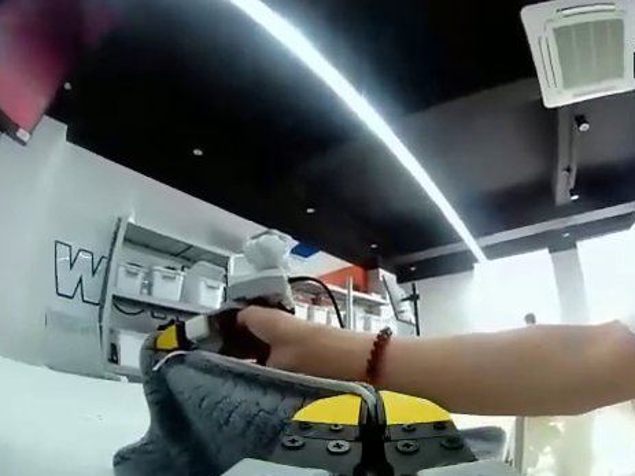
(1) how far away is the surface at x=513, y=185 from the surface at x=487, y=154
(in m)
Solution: roughly 0.921 m
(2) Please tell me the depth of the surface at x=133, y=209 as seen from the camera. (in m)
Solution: roughly 2.557 m
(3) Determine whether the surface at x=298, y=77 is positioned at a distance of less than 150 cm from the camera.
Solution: no
